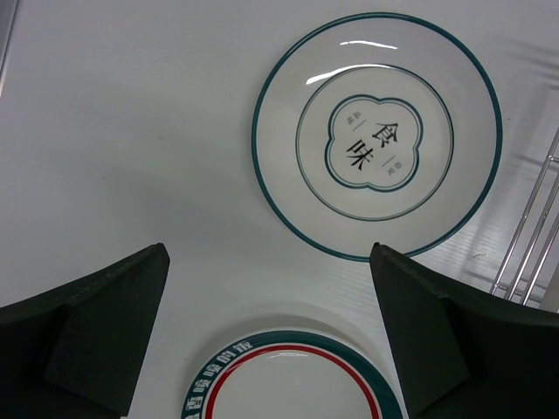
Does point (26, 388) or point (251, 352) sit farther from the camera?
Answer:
point (251, 352)
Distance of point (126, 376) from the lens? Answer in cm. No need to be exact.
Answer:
11 centimetres
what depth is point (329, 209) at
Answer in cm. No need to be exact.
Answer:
30 centimetres
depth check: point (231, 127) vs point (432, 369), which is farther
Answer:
point (231, 127)
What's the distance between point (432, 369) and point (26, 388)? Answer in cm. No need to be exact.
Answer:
10 centimetres
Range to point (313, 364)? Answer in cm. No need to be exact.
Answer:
30 centimetres
